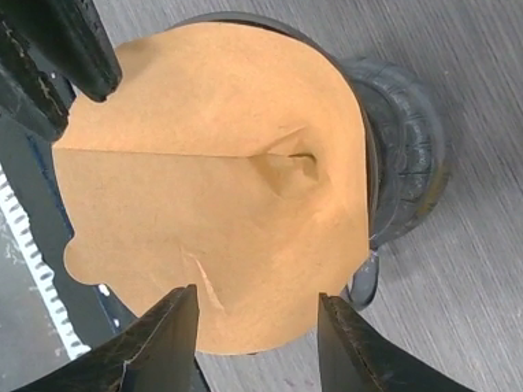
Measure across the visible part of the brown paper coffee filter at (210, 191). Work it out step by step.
Real size ≈ 10.2 cm
Edge pixels: (205, 23), (216, 352)
Size in the image = √((216 - 205)² + (352 - 23)²) = 329 px
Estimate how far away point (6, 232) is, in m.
0.48
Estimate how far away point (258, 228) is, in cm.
20.7
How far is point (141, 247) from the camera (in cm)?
19.1
